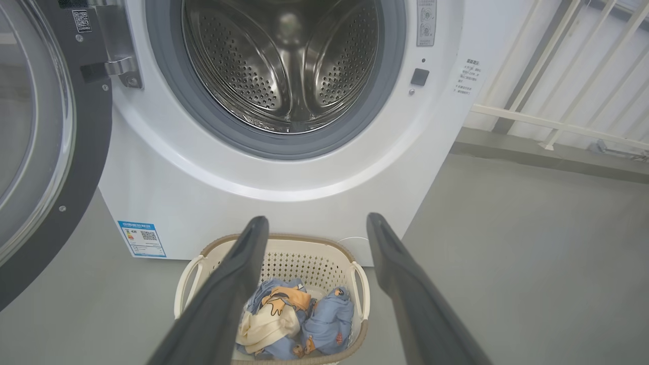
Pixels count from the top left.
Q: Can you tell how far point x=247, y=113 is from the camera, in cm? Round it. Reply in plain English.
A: In camera coordinates, point x=247, y=113 has a depth of 39 cm.
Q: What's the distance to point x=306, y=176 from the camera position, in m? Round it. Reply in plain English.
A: The estimated depth of point x=306, y=176 from the camera is 0.45 m.
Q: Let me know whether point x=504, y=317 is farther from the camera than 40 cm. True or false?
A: true
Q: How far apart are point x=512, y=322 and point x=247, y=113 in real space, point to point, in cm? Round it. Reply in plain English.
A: Point x=247, y=113 lies at a distance from point x=512, y=322 of about 73 cm.
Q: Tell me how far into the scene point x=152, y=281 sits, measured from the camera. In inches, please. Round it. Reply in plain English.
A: Measured from the camera, point x=152, y=281 is 20 in away.
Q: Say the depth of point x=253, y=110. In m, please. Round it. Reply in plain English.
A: Along the camera's viewing axis, point x=253, y=110 is 0.40 m out.
